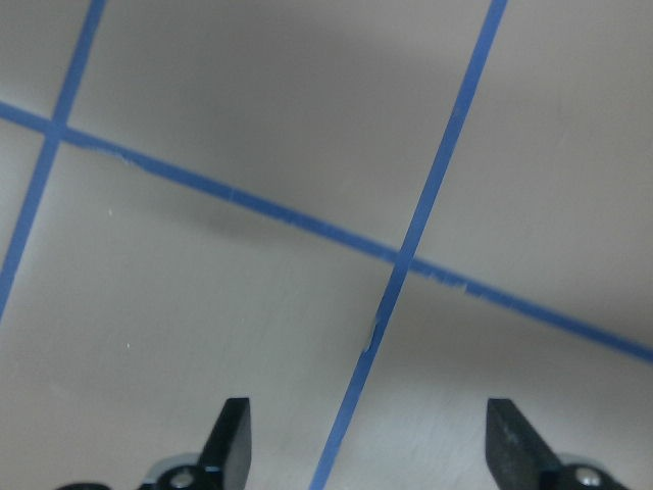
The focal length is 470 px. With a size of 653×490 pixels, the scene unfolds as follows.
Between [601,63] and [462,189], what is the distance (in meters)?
0.13

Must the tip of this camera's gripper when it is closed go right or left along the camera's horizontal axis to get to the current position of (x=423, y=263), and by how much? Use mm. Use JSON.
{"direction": "right", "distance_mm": 54}

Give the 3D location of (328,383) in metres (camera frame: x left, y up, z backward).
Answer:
(0.002, -0.100, -0.338)

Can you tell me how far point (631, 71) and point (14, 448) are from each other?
0.51 metres

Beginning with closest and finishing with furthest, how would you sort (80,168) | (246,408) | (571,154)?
(246,408), (80,168), (571,154)

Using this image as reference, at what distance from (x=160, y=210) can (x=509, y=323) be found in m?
0.26

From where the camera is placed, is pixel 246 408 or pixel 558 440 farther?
pixel 558 440

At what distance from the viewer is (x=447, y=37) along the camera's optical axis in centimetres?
32.8

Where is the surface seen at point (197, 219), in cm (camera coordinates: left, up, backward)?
(9.2, 1.7, -32.5)

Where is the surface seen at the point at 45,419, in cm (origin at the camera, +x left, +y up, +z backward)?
(19.9, -12.2, -32.8)

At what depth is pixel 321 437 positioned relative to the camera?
1.119 feet

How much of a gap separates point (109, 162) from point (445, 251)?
9.44 inches

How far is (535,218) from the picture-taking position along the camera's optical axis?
1.116 feet

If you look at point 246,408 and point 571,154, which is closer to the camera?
point 246,408

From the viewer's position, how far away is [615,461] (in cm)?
35.7

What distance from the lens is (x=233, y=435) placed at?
0.13m

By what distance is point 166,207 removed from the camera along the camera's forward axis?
0.32 meters

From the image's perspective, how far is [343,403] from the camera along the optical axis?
340mm

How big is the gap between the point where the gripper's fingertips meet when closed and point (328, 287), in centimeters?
17.6

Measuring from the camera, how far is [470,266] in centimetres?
33.9

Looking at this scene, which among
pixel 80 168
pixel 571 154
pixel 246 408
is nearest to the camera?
pixel 246 408

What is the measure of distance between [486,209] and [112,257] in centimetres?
26.3

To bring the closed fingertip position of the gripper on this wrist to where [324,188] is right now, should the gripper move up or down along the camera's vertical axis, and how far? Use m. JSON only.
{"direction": "up", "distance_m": 0.097}

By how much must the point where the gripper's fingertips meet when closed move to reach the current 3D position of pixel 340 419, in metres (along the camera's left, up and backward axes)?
(0.005, -0.068, -0.180)

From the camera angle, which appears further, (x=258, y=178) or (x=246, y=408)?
(x=258, y=178)

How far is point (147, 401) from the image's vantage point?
332mm

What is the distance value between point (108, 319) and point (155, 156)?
11.6 cm
